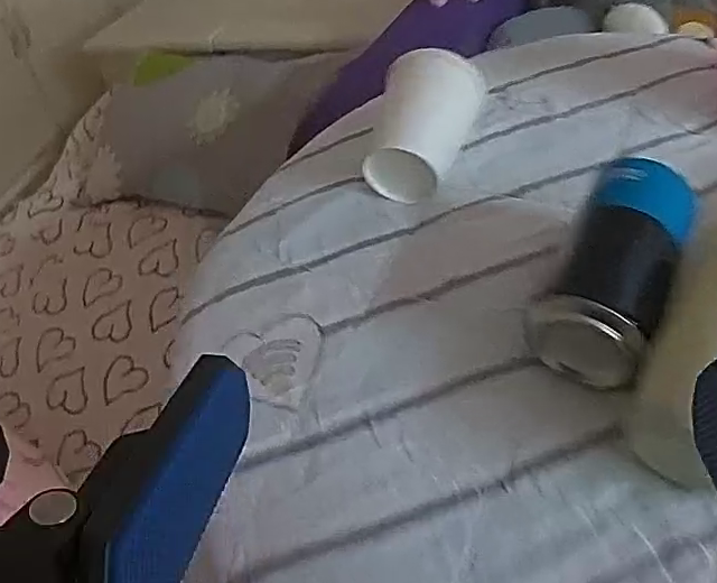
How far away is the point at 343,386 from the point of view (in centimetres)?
36.5

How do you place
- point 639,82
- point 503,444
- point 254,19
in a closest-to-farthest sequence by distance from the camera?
1. point 503,444
2. point 639,82
3. point 254,19

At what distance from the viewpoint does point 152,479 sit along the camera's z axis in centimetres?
9.1

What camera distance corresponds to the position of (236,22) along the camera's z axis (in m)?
1.440

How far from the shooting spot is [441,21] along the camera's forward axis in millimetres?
963

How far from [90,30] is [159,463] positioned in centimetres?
221.7

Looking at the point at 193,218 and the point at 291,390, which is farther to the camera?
the point at 193,218

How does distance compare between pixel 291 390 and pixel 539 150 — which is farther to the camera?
pixel 539 150

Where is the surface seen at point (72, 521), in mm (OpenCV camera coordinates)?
(-38, 31, 82)

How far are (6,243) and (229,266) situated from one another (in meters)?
1.156

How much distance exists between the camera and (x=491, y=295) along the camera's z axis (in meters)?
0.383

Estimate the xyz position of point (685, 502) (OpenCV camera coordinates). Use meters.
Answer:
(0.137, 0.097, 0.268)

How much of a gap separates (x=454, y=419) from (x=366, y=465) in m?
0.048

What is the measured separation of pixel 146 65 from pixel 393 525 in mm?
1357

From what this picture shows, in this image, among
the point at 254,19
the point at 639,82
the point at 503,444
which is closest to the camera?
the point at 503,444

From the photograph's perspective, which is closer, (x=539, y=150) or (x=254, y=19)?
(x=539, y=150)

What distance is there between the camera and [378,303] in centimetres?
40.0

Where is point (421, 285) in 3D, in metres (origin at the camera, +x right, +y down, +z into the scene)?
(0.037, -0.003, 0.401)

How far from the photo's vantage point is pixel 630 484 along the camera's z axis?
28.3cm

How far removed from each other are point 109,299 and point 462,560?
3.299 ft

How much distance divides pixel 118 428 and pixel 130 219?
0.500m

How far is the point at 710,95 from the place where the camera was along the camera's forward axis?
0.455 metres

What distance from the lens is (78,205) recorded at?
4.604 feet
